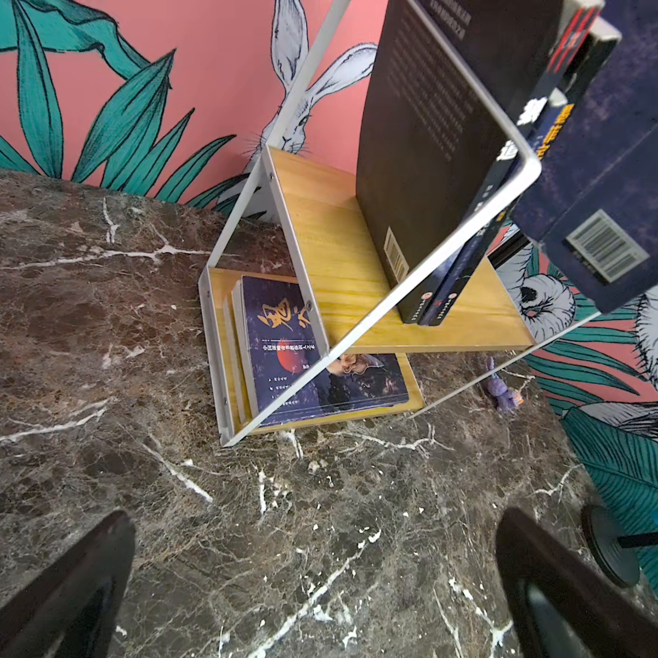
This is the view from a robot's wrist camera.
### Tell me the gap between the fingertips and the book at (x=361, y=382). In inches, please. Roughly is fine.
Approximately 14 inches.

